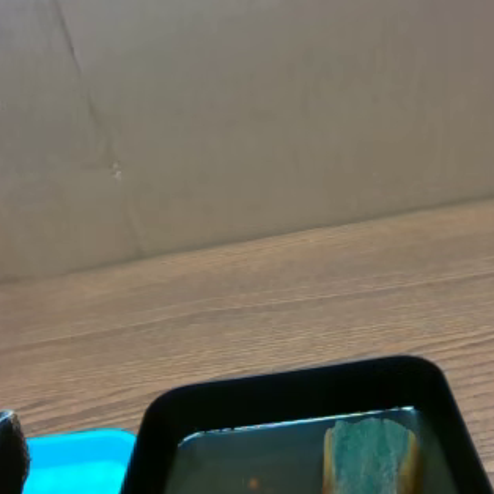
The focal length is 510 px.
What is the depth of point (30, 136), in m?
0.581
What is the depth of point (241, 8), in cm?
52.6
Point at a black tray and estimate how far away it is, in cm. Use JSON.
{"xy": [225, 466], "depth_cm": 32.4}
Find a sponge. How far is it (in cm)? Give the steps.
Position in the image: (372, 446)
Opposite edges: (323, 475), (415, 485)
Apparent span = √((415 − 323)² + (485 − 475)²) = 93 px
Real span ≈ 4.8 cm
Distance = focal length × real span ÷ apparent span = 510 × 4.8 ÷ 93 = 26.3 cm
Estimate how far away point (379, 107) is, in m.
0.576
